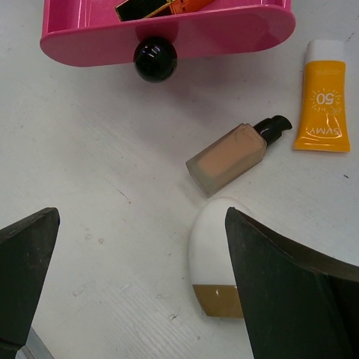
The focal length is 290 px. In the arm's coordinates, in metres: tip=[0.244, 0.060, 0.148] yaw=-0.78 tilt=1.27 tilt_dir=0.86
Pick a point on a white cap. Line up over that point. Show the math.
White cap: at (325, 51)
Spot straight below the gripper: (180, 254)
Offset right in the picture ≈ 0.152 m
Offset up in the picture ≈ 0.185 m
Picture right, in the arm's axes = (cos(yaw), sin(yaw)) = (cos(-0.78), sin(-0.78)) = (0.711, -0.703)
Picture up, in the arm's axes = (-sin(yaw), cos(yaw)) = (0.703, 0.711)
Move = offset right * picture right + offset up * picture up = 0.152 * (0.711, -0.703) + 0.185 * (0.703, 0.711) = (0.238, 0.025) m
Target = tip + move = (0.244, 0.060) + (0.238, 0.025) = (0.482, 0.085) m
Distance to move = sqrt(0.238^2 + 0.025^2) = 0.239 m
Lined up before the move (within 0.02 m)? 0.239 >= 0.02, so no
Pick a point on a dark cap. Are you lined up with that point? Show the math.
Dark cap: at (272, 129)
Spot straight below the gripper: (180, 254)
Offset right in the picture ≈ 0.091 m
Offset up in the picture ≈ 0.104 m
Picture right, in the arm's axes = (cos(yaw), sin(yaw)) = (cos(-0.78), sin(-0.78)) = (0.711, -0.703)
Picture up, in the arm's axes = (-sin(yaw), cos(yaw)) = (0.703, 0.711)
Move = offset right * picture right + offset up * picture up = 0.091 * (0.711, -0.703) + 0.104 * (0.703, 0.711) = (0.138, 0.010) m
Target = tip + move = (0.244, 0.060) + (0.138, 0.010) = (0.382, 0.070) m
Distance to move = sqrt(0.138^2 + 0.010^2) = 0.138 m
Lined up (within 0.02 m)? 0.138 >= 0.02, so no
